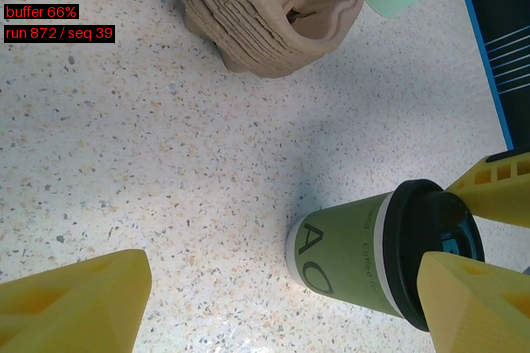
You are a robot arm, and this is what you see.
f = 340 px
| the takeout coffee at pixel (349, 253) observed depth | 8.1 inches |
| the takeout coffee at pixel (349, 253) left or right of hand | Right |
